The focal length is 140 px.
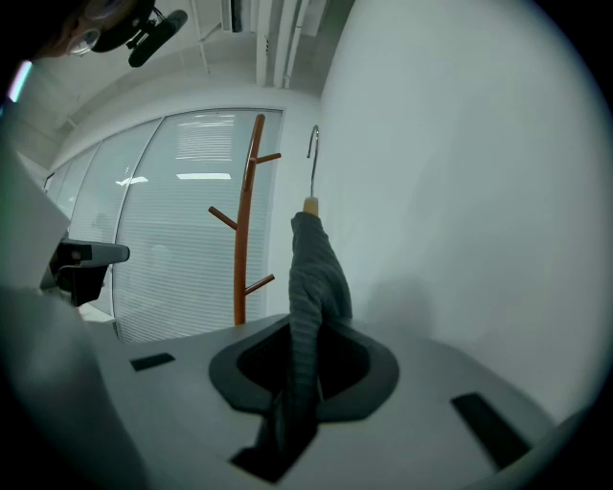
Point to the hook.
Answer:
[314,159]

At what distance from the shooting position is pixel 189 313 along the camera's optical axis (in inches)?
22.57

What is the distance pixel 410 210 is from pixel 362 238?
6.61 inches

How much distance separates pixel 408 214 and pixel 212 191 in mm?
874

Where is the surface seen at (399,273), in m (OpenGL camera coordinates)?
(0.191, -0.061, -0.267)

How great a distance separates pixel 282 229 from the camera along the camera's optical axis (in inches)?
28.26

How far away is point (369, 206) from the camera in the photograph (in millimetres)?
379

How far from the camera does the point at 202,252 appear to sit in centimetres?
63.2

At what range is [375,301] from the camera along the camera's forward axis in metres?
0.325

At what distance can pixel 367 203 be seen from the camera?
0.386 meters

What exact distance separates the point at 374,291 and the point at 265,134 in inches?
41.37

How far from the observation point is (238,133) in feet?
2.513

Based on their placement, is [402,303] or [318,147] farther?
[318,147]

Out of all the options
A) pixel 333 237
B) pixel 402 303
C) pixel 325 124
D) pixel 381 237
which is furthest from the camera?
pixel 325 124

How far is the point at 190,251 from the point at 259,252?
0.364 metres

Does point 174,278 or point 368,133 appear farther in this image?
point 174,278

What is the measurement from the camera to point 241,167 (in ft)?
2.403

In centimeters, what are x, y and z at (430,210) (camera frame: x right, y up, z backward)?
(21.7, 6.0, -20.6)
